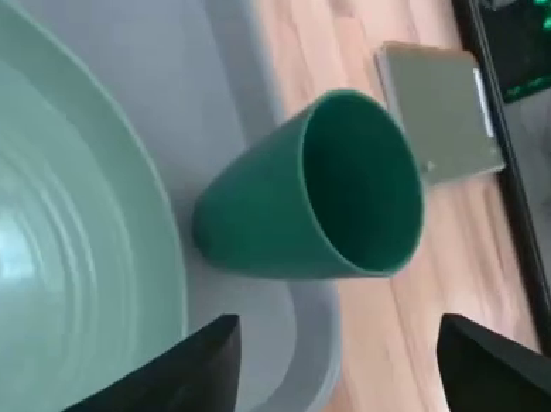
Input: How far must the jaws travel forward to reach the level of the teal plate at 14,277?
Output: 7.8 cm.
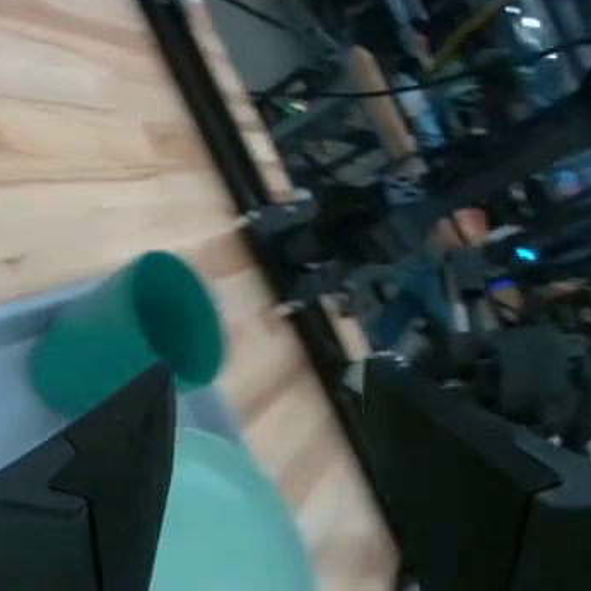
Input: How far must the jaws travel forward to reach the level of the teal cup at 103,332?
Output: 17.2 cm.
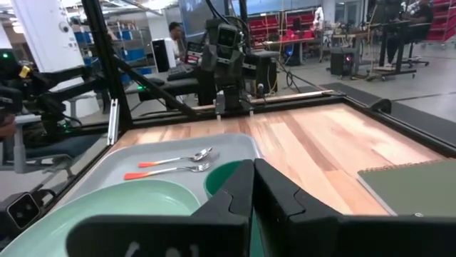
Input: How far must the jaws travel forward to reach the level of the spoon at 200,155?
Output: 38.9 cm.
